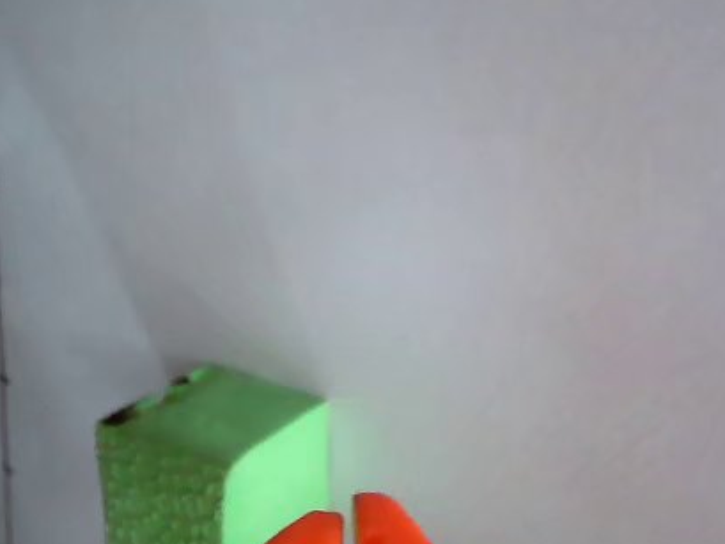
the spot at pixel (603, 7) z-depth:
81 millimetres
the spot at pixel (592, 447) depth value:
94 millimetres
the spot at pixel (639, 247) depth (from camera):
85 millimetres
